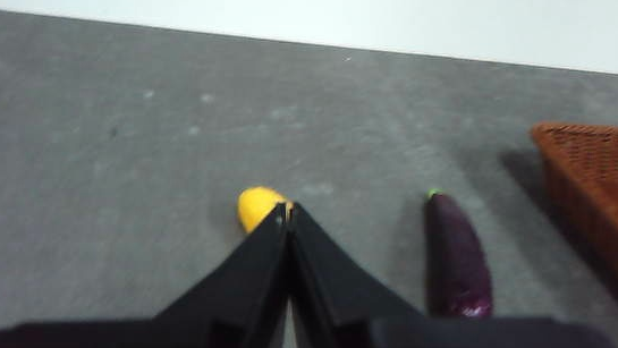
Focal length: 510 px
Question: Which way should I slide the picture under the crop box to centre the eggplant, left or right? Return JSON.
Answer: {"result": "left"}

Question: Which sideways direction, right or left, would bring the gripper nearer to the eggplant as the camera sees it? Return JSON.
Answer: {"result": "right"}

